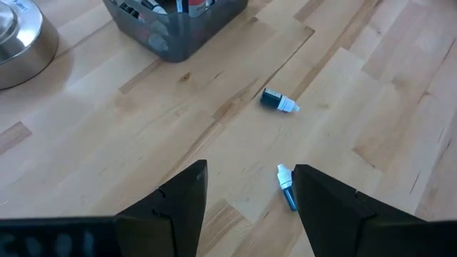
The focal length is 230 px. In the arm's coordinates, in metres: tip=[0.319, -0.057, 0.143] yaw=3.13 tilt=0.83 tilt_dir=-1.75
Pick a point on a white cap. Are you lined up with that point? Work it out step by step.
White cap: pixel (284, 172)
Going straight down, the gripper lands at: (216, 210)
Error right in the image ≈ 0.071 m
Error up in the image ≈ 0.038 m
Image right, in the arm's axes = (cos(yaw), sin(yaw)) = (cos(3.13), sin(3.13)) = (-1.000, 0.012)
Image up, in the arm's axes = (-sin(yaw), cos(yaw)) = (-0.012, -1.000)
Move = error right × image right + error up × image up = 0.071 × (-1.000, 0.012) + 0.038 × (-0.012, -1.000) = (-0.071, -0.037) m
Goal = tip + move = (0.319, -0.057) + (-0.071, -0.037) = (0.248, -0.094) m
Distance to move = √((-0.071)² + (-0.037)²) = 0.080 m
Lined up (within 0.02 m)? 0.080 ≥ 0.02, so no
